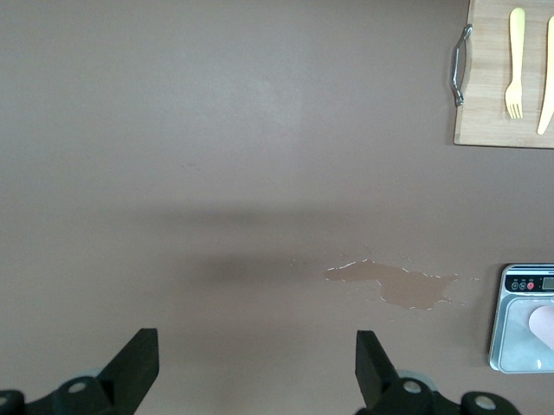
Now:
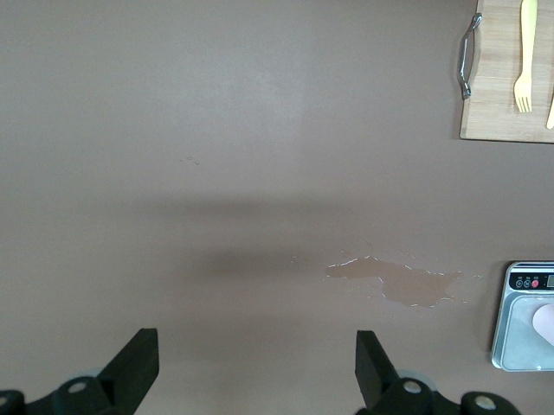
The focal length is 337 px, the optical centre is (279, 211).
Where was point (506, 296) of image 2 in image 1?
[502, 298]
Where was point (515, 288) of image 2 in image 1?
[511, 290]
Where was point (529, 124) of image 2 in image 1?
[520, 129]
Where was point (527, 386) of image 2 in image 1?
[525, 389]
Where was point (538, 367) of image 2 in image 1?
[536, 369]
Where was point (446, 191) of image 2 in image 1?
[441, 195]
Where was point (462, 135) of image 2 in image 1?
[456, 141]
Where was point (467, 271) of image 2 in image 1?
[463, 274]
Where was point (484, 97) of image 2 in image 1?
[476, 104]
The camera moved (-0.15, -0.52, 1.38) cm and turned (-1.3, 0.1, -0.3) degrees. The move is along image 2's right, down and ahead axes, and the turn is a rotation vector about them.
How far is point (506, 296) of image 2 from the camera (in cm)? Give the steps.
Match in image 1: (502, 298)
Lens distortion: small
Without the rotation = (502, 298) rotated by (1.3, -0.1, 0.3) degrees = (499, 291)
Parallax in x = 499 - 506 = -7 px, too small to triangulate
Depth ≈ 57.0 cm
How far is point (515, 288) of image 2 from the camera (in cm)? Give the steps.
Match in image 1: (511, 290)
Lens distortion: small
Without the rotation = (511, 290) rotated by (1.3, -0.1, 0.3) degrees = (509, 283)
Parallax in x = 509 - 515 = -6 px, too small to triangulate
Depth ≈ 56.8 cm
